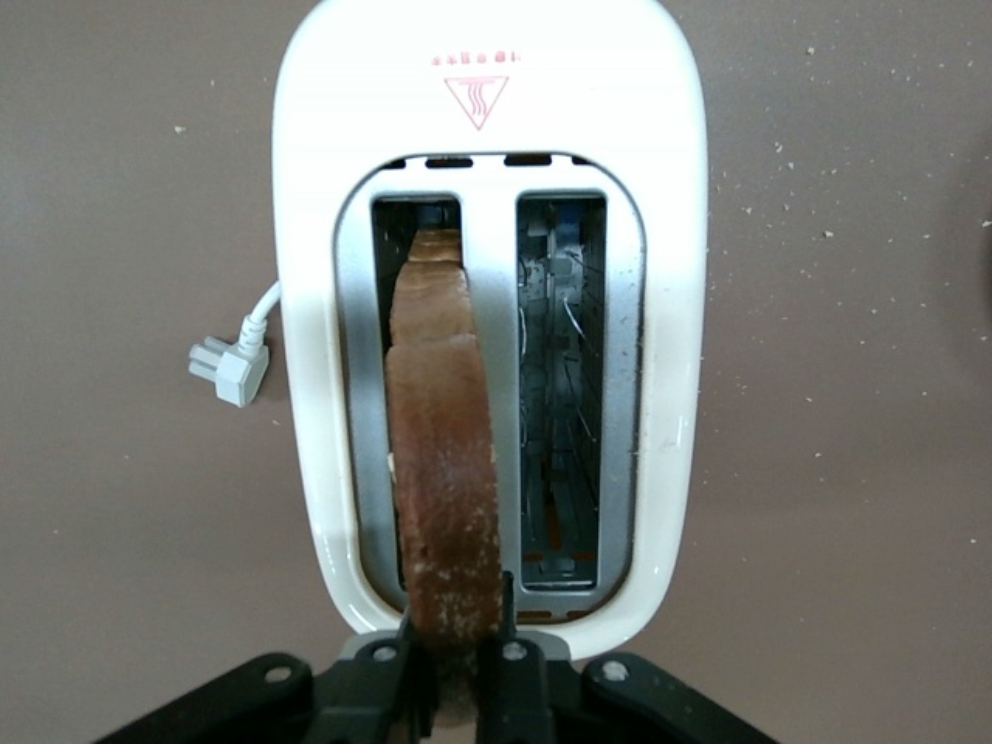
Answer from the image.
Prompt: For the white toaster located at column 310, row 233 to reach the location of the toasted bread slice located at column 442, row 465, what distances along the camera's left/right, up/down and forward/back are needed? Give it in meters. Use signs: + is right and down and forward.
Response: [+0.042, +0.057, -0.054]

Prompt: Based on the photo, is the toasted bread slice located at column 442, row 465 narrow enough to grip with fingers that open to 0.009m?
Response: nope

